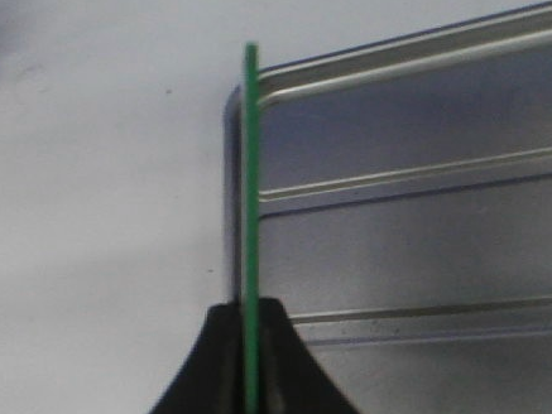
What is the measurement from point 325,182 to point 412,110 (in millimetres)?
39

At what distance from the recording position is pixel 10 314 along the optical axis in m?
0.249

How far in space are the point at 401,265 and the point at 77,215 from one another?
0.436 feet

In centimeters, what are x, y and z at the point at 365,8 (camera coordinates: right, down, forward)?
(3.4, -7.6, 23.9)

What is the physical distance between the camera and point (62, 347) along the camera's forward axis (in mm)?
236

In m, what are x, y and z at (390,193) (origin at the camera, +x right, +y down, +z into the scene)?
(0.038, -0.005, 0.211)

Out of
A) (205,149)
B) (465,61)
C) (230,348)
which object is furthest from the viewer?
(205,149)

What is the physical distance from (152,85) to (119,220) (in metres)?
0.061

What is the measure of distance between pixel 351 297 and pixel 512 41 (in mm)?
101

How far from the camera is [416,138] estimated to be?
0.214 meters

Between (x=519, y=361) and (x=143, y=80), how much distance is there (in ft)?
0.587

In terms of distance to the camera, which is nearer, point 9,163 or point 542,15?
point 542,15

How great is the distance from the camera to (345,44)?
0.236m

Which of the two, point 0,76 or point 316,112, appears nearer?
point 316,112

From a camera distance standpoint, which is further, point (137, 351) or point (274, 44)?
point (274, 44)

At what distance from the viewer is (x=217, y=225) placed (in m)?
0.231

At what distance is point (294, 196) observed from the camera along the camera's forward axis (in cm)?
22.2

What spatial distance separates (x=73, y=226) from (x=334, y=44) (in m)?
0.128

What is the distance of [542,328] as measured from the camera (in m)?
0.184

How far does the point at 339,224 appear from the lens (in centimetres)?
21.3

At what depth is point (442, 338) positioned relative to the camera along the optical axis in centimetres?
19.2

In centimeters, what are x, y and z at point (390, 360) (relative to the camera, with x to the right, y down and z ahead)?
(3.5, 4.6, 19.5)

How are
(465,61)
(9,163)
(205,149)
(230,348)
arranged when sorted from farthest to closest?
(9,163) → (205,149) → (465,61) → (230,348)
